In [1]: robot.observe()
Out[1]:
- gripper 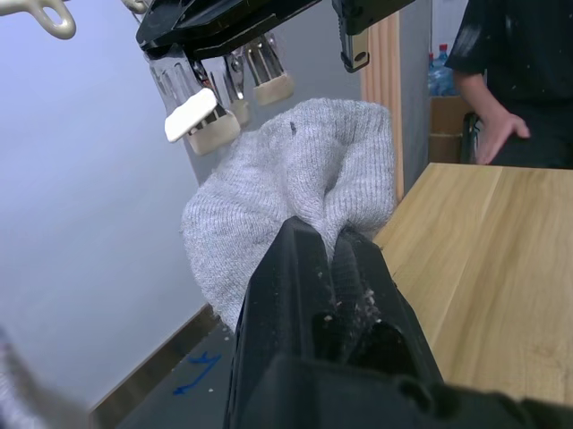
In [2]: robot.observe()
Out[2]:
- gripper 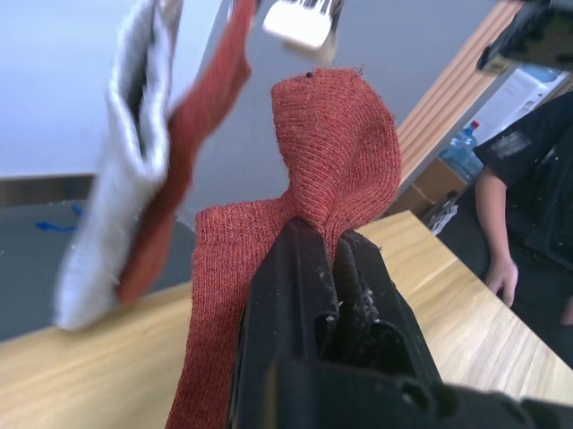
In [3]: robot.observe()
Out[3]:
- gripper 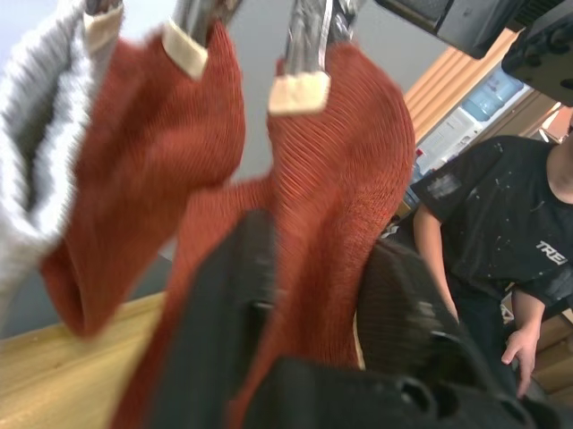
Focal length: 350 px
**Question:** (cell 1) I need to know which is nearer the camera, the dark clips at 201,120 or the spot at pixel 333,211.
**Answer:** Checking the dark clips at 201,120 against the spot at pixel 333,211, the one with less depth is the spot at pixel 333,211.

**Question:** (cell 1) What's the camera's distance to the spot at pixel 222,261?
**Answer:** The distance between the camera and the spot at pixel 222,261 comes out to 10.6 centimeters.

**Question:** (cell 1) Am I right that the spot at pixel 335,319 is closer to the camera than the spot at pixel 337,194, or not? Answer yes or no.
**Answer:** yes

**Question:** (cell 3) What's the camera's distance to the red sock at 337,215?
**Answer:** From where the picture was taken, the red sock at 337,215 is about 9.4 centimeters away.

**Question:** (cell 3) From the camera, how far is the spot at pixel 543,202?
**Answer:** The distance from the camera to the spot at pixel 543,202 is 85.3 centimeters.

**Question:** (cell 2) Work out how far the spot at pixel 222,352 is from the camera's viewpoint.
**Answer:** Measured from the camera, the spot at pixel 222,352 is 9.0 centimeters away.

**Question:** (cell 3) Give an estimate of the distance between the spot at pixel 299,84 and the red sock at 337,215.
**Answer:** The straight-line distance between the spot at pixel 299,84 and the red sock at 337,215 is 4.1 centimeters.

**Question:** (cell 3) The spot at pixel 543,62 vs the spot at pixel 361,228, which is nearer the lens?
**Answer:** Of the spot at pixel 543,62 and the spot at pixel 361,228, the one in front from the camera's view is the spot at pixel 361,228.

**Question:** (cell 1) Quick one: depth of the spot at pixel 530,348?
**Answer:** The camera sees the spot at pixel 530,348 at a depth of 24.3 centimeters.

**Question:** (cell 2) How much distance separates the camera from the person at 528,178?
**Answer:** The range from the camera to the person at 528,178 is 85.9 centimeters.

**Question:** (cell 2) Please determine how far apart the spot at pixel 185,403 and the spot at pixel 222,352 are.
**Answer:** The spot at pixel 185,403 and the spot at pixel 222,352 sit about 1.5 centimeters from each other.

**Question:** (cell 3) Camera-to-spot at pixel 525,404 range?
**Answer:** The range from the camera to the spot at pixel 525,404 is 5.6 centimeters.

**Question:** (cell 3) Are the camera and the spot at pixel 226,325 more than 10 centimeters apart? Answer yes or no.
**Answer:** no

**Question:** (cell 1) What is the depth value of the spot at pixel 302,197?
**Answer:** The camera is separated from the spot at pixel 302,197 by 9.3 centimeters.

